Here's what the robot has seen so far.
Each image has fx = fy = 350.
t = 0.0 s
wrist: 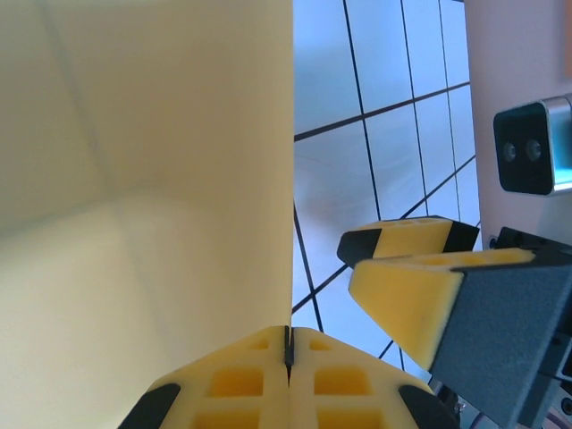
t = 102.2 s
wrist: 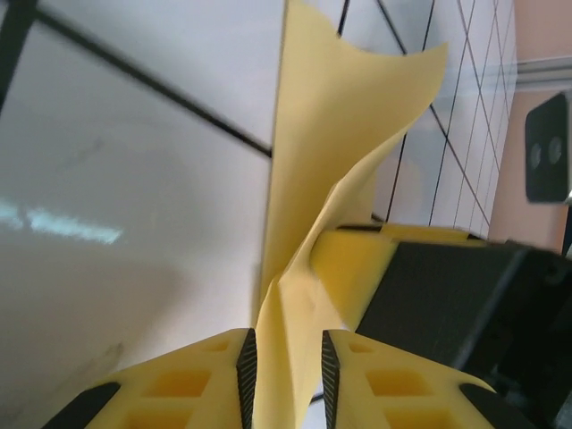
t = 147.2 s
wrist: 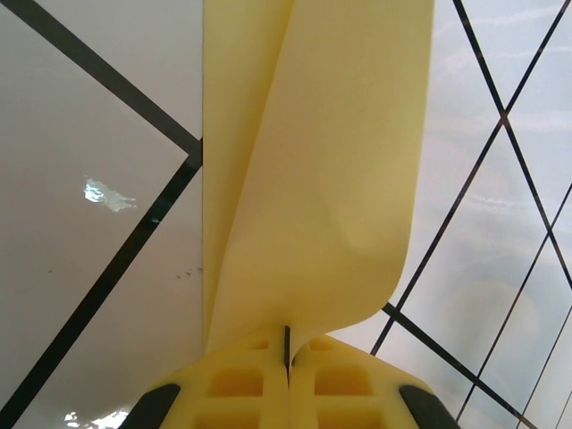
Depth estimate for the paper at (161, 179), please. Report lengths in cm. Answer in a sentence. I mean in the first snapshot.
From where the picture was taken, the paper at (161, 179) is about 15 cm away.
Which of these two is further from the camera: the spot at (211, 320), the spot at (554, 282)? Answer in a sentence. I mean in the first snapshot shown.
Measured from the camera, the farther of the spot at (211, 320) and the spot at (554, 282) is the spot at (211, 320).
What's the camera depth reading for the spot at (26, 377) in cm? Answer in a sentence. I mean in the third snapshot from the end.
The spot at (26, 377) lies at roughly 12 cm from the camera.
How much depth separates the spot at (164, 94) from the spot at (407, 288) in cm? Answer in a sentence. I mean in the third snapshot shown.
The camera's distance to the spot at (407, 288) is greater than its distance to the spot at (164, 94) by 6 cm.
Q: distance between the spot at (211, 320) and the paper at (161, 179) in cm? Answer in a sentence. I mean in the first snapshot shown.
In the real scene, the spot at (211, 320) and the paper at (161, 179) are separated by 7 cm, point to point.
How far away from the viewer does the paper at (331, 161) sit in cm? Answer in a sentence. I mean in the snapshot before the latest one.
Seen from the camera, the paper at (331, 161) lies at a depth of 16 cm.
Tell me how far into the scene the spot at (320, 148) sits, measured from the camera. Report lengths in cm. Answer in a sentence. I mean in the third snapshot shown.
Relative to the camera, the spot at (320, 148) sits at a depth of 11 cm.
